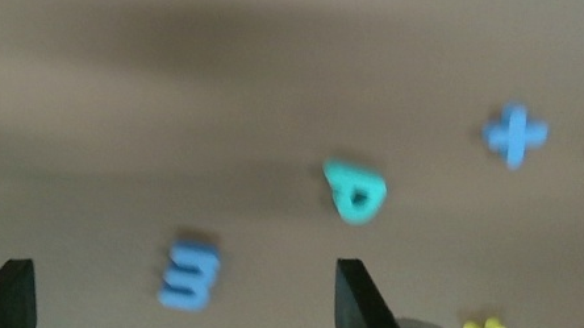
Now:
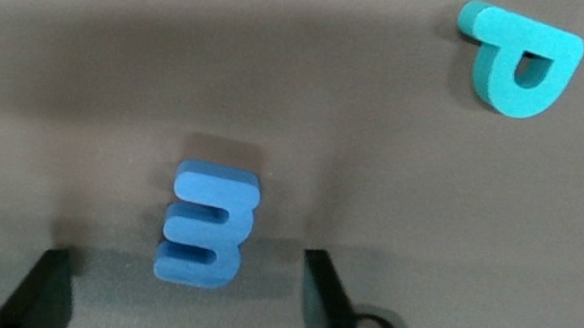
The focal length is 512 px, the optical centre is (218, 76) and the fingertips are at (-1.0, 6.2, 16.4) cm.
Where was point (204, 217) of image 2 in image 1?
[188, 272]
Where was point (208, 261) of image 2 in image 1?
[191, 296]
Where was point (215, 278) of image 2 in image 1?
[195, 305]
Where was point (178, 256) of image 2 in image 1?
[174, 293]
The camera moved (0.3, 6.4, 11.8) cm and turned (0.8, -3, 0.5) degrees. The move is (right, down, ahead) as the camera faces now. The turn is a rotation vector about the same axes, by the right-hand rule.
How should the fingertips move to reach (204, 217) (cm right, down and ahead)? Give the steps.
Match in image 1: (188, 272)
Lens distortion: small
Without the rotation = (188, 272) rotated by (-0.8, 3, -0.5) degrees = (217, 280)
Shift in y = 280 - 217 = 63 px
Pixels from centre = 280 - 76 = 204 px
Depth = (focal length × move down - pixels from centre × move ahead) / shift = (512 × 6.4 - 204 × 11.8) / 63 = (3276.8 - 2407.2) / 63 = 869.6 / 63 = 13.8 cm
Right of the camera = (x - centre x) × depth / focal length = (204 - 218) × 13.8 / 512 = -0.4 cm
Down from the camera = (y - centre y) × depth / focal length = (217 - 76) × 13.8 / 512 = 3.8 cm
Offset = (right, down, depth) - fingertips = (-0.4, 3.8, 13.8) - (-1.0, 6.2, 16.4) = (0.6, -2.4, -2.6) cm
Would the fingertips close on that exact spot? no
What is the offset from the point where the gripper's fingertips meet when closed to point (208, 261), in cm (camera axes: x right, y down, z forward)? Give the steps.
Match in image 1: (191, 296)
Lens distortion: small
Without the rotation = (191, 296) rotated by (-0.8, 3, -0.5) degrees = (220, 304)
Shift in y = 304 - 261 = 43 px
Pixels from centre = 304 - 76 = 228 px
Depth = (focal length × move down - pixels from centre × move ahead) / shift = (512 × 6.4 - 228 × 11.8) / 43 = (3276.8 - 2690.4) / 43 = 586.4 / 43 = 13.6 cm
Right of the camera = (x - centre x) × depth / focal length = (208 - 218) × 13.6 / 512 = -0.3 cm
Down from the camera = (y - centre y) × depth / focal length = (261 - 76) × 13.6 / 512 = 4.9 cm
Offset = (right, down, depth) - fingertips = (-0.3, 4.9, 13.6) - (-1.0, 6.2, 16.4) = (0.7, -1.3, -2.8) cm
Would the fingertips close on that exact spot? maybe
